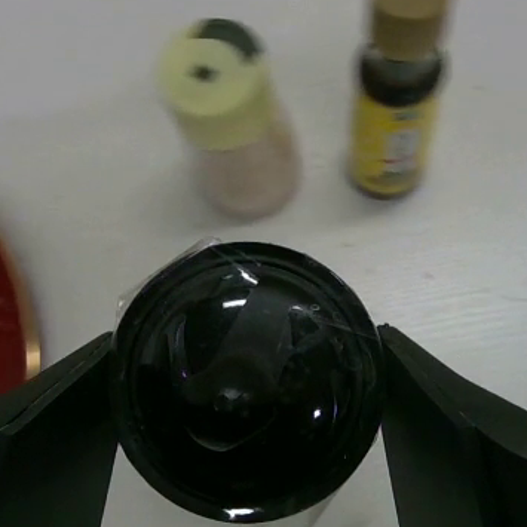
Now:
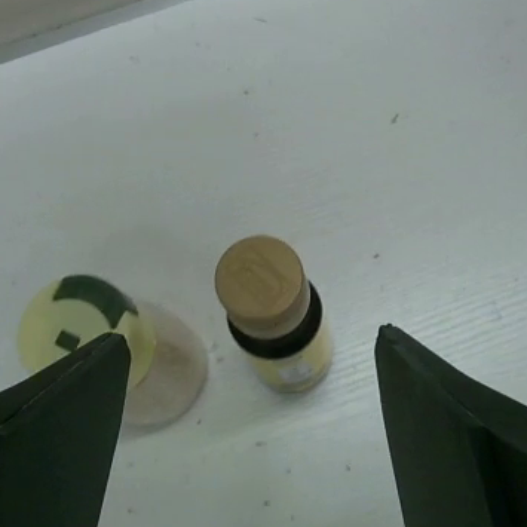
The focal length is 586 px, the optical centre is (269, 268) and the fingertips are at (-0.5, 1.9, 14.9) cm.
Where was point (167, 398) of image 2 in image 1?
[263, 185]
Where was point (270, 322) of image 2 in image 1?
[412, 29]
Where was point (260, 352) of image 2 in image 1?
[381, 98]
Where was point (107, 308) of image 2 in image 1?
[245, 46]
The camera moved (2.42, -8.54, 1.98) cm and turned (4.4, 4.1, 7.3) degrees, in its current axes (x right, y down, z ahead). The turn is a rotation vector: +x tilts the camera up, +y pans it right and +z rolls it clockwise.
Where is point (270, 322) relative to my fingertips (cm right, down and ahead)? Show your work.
Same point in image 1: (412, 29)
Lens distortion: small
Without the rotation = (412, 29) rotated by (-4.4, -4.1, -7.3) degrees = (338, 70)
Shift in y = 70 - 322 = -252 px
Pixels from centre = 70 - 268 = -198 px
Depth = (focal length * move down - pixels from centre * move ahead) / shift = (586 * (-8.54) - (-198) * 1.98) / (-252) = (-5004.44 - (-392.04)) / (-252) = -4612.4 / (-252) = 18.3 cm
Right of the camera = (x - centre x) * depth / focal length = (270 - 269) * 18.3 / 586 = 0.0 cm
Down from the camera = (y - centre y) * depth / focal length = (322 - 268) * 18.3 / 586 = 1.7 cm
From the fingertips = (right, down, depth) - fingertips = (0.0, 1.7, 18.3) - (-0.5, 1.9, 14.9) = (0.5, -0.2, 3.4) cm
Between the fingers? no
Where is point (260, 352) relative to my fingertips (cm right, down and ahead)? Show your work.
Same point in image 1: (381, 98)
Lens distortion: small
Without the rotation = (381, 98) rotated by (-4.4, -4.1, -7.3) degrees = (317, 137)
Shift in y = 137 - 352 = -215 px
Pixels from centre = 137 - 268 = -131 px
Depth = (focal length * move down - pixels from centre * move ahead) / shift = (586 * (-8.54) - (-131) * 1.98) / (-215) = (-5004.44 - (-259.38)) / (-215) = -4745.06 / (-215) = 22.1 cm
Right of the camera = (x - centre x) * depth / focal length = (260 - 269) * 22.1 / 586 = -0.3 cm
Down from the camera = (y - centre y) * depth / focal length = (352 - 268) * 22.1 / 586 = 3.2 cm
From the fingertips = (right, down, depth) - fingertips = (-0.3, 3.2, 22.1) - (-0.5, 1.9, 14.9) = (0.2, 1.3, 7.2) cm
Between the fingers? no
